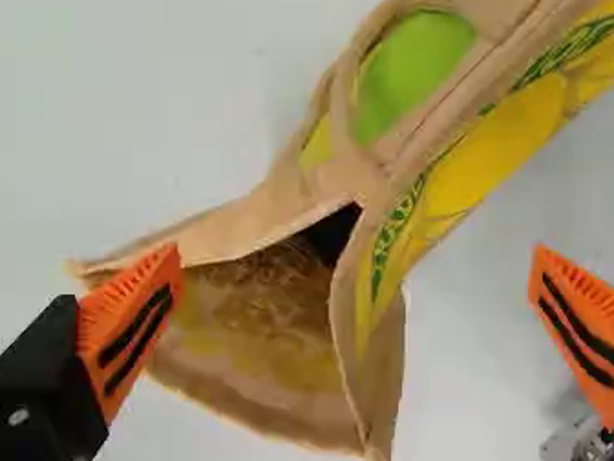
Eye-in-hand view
[request] The spot at pixel (587, 99) or the spot at pixel (192, 425), which one's closer? Tell me briefly.
[reply] Closer: the spot at pixel (587, 99)
[request] The spot at pixel (582, 321) or the spot at pixel (519, 275), which one's closer? Tell me briefly.
[reply] Closer: the spot at pixel (582, 321)
[request] The spot at pixel (178, 410) or the spot at pixel (351, 339), which one's closer? Tell me briefly.
[reply] Closer: the spot at pixel (351, 339)
[request] Give me the range from the camera to the spot at pixel (181, 74). (in cm) Round it. Tell me briefly.
[reply] Roughly 53 centimetres from the viewpoint.
